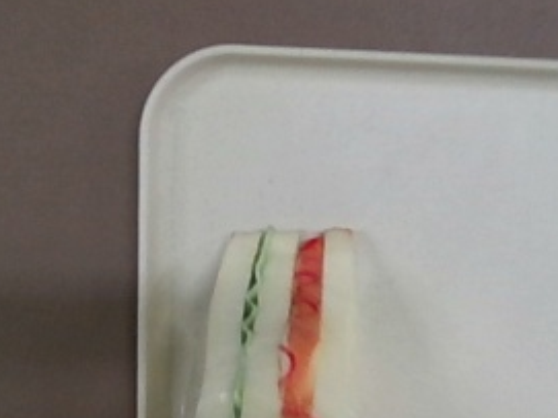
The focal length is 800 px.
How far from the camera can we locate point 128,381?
0.324 metres

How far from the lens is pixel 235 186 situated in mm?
317

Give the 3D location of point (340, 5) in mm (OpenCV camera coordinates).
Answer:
(25, -78, 315)

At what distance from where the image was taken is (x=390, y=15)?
0.314 metres

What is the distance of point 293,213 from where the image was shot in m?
0.316

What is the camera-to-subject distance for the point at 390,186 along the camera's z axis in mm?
314

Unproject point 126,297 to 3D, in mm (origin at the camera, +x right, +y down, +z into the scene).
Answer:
(-60, 36, 323)

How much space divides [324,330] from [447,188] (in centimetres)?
7.6

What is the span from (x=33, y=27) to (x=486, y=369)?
222mm

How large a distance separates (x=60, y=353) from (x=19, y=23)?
129 mm

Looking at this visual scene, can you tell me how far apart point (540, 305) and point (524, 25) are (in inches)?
4.34

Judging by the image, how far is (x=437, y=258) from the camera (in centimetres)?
31.3

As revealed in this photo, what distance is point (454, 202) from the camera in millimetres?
312

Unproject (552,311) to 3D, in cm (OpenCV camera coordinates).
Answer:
(11.0, 4.1, 31.0)

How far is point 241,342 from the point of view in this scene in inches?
11.14

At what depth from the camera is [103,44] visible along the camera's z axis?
32.1 centimetres

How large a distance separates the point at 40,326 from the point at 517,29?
22.2 cm

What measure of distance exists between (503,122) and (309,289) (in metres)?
0.100
